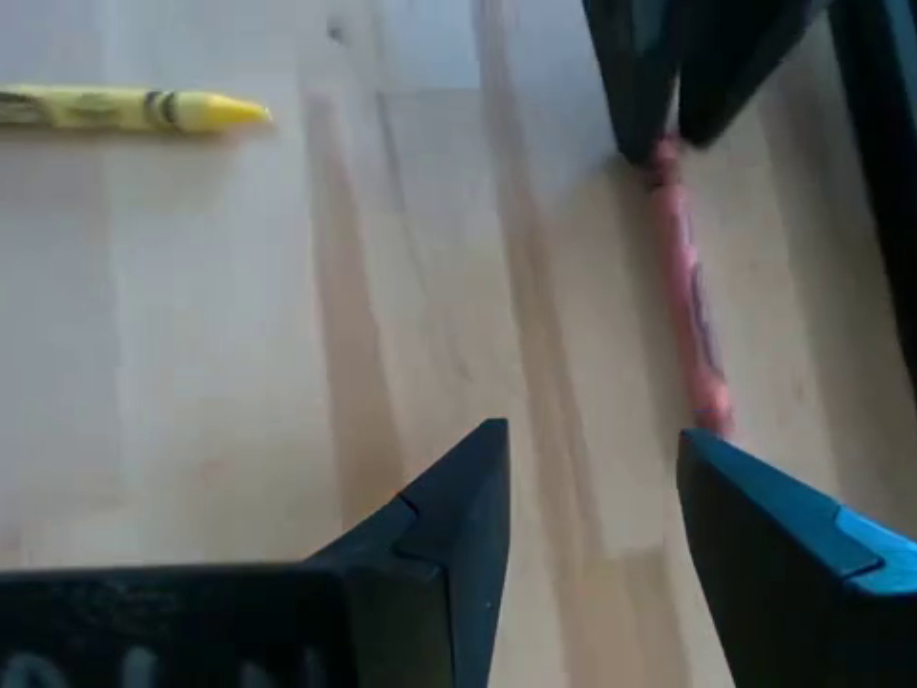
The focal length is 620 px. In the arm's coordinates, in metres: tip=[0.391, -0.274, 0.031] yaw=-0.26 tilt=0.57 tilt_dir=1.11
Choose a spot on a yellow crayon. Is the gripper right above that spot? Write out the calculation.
Yellow crayon: pixel (37, 106)
Spot straight below the gripper: (576, 453)
Error right in the image ≈ -0.122 m
Error up in the image ≈ 0.074 m
Image right, in the arm's axes = (cos(yaw), sin(yaw)) = (cos(-0.26), sin(-0.26)) = (0.966, -0.257)
Image up, in the arm's axes = (-sin(yaw), cos(yaw)) = (0.257, 0.966)
Move = error right × image right + error up × image up = -0.122 × (0.966, -0.257) + 0.074 × (0.257, 0.966) = (-0.099, 0.103) m
Goal = tip + move = (0.391, -0.274) + (-0.099, 0.103) = (0.292, -0.171) m
Length of the move = √((-0.099)² + 0.103²) = 0.143 m
Lined up (within 0.02 m)? 0.143 ≥ 0.02, so no
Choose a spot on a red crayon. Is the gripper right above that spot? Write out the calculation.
Red crayon: pixel (682, 268)
Spot straight below the gripper: (576, 453)
Error right in the image ≈ 0.026 m
Error up in the image ≈ 0.044 m
Image right, in the arm's axes = (cos(yaw), sin(yaw)) = (cos(-0.26), sin(-0.26)) = (0.966, -0.257)
Image up, in the arm's axes = (-sin(yaw), cos(yaw)) = (0.257, 0.966)
Move = error right × image right + error up × image up = 0.026 × (0.966, -0.257) + 0.044 × (0.257, 0.966) = (0.036, 0.036) m
Goal = tip + move = (0.391, -0.274) + (0.036, 0.036) = (0.427, -0.238) m
Length of the move = √(0.036² + 0.036²) = 0.051 m
Lined up (within 0.02 m)? 0.051 ≥ 0.02, so no
